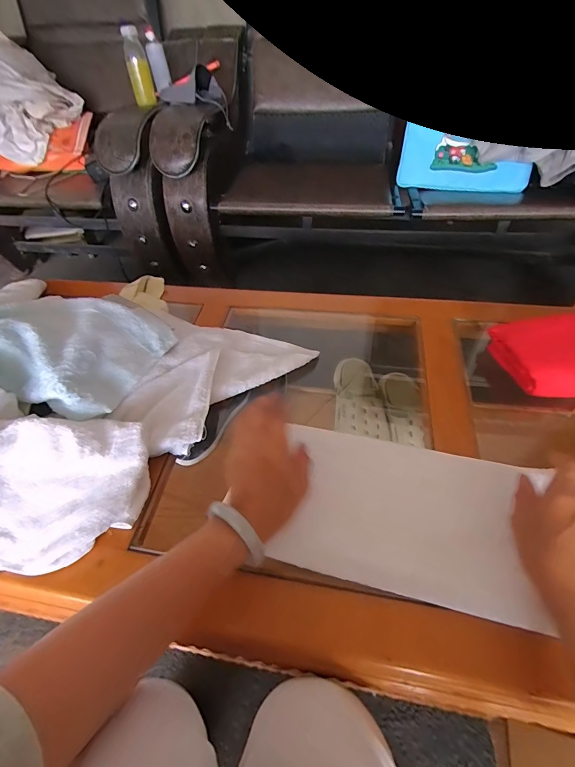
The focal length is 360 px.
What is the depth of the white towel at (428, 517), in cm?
39.2
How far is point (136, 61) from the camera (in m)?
0.977
